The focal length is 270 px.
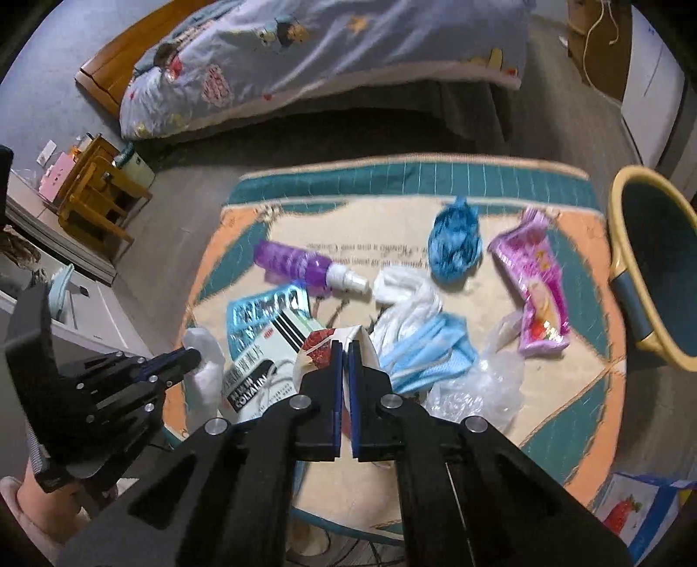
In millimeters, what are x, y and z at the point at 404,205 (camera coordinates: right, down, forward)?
(64, -87, 275)

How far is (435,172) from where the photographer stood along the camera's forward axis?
27.4cm

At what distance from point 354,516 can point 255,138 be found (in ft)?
3.672

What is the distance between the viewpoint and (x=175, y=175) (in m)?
1.070

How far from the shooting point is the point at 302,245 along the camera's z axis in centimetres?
29.8

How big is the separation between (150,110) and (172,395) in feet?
4.411

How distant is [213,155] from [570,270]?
1252 mm

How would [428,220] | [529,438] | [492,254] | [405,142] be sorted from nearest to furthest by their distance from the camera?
[529,438], [492,254], [428,220], [405,142]

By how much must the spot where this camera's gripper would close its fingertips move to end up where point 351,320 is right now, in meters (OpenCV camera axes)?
(0.005, -0.004, 0.118)

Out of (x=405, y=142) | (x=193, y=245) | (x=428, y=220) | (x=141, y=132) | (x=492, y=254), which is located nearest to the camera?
(x=492, y=254)

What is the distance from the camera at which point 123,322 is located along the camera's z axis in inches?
27.58

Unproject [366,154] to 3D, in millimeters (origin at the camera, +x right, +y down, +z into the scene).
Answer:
(58, -351, 658)

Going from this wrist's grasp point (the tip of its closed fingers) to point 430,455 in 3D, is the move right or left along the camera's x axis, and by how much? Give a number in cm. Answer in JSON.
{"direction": "right", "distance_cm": 2.0}

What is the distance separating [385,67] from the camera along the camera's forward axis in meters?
0.335

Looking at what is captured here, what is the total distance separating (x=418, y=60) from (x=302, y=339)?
0.424 meters

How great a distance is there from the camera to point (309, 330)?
228mm

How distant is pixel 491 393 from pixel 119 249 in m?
1.571

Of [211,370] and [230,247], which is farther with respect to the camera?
[230,247]

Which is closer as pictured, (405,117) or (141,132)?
(405,117)

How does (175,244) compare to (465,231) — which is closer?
(465,231)

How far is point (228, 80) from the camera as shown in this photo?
0.542m

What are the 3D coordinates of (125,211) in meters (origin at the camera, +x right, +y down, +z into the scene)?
(-1.344, -0.455, 1.183)

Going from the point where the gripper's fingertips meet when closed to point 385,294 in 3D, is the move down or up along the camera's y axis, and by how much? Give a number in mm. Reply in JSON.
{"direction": "up", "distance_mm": 29}

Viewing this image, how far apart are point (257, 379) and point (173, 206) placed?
1047 millimetres

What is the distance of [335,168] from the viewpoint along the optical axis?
0.322 m

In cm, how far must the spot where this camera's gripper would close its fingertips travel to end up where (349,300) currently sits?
12.8

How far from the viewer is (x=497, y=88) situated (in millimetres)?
335
